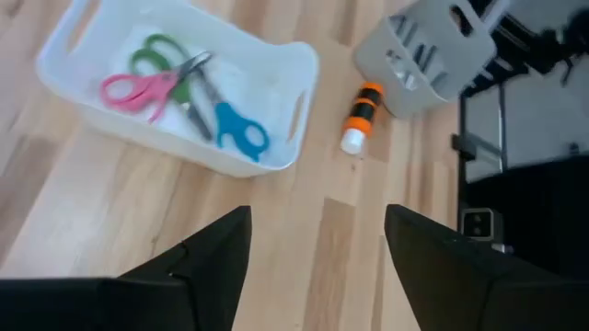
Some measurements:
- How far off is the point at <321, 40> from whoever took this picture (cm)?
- 41 centimeters
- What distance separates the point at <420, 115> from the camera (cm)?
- 47 centimeters
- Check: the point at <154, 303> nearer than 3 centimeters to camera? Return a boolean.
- false
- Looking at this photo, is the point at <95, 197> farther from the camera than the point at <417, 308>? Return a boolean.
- true
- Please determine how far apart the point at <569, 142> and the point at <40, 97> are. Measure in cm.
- 341 centimeters
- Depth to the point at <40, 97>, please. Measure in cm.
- 26 centimeters
